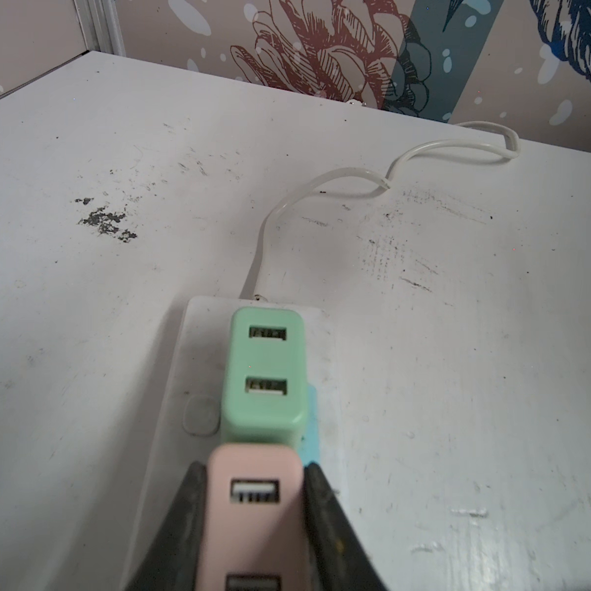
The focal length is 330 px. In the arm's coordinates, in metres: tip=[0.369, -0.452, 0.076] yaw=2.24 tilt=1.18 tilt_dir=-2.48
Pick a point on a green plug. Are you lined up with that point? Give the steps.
Green plug: at (266, 366)
Where the gripper would land if lowered vertically: (250, 480)
Offset right in the image ~ 0.005 m
Offset up in the image ~ 0.027 m
Image right, in the arm's axes = (cos(yaw), sin(yaw)) = (cos(2.24), sin(2.24)) = (-0.620, 0.784)
Image up, in the arm's axes = (-sin(yaw), cos(yaw)) = (-0.784, -0.620)
Move = offset right * image right + offset up * image up = 0.005 * (-0.620, 0.784) + 0.027 * (-0.784, -0.620) = (-0.024, -0.013) m
New position = tip + move = (0.369, -0.452) + (-0.024, -0.013) = (0.345, -0.465) m
Distance to move = sqrt((-0.024)**2 + (-0.013)**2) = 0.027 m
Lined up (within 0.02 m)? 0.027 >= 0.02, so no
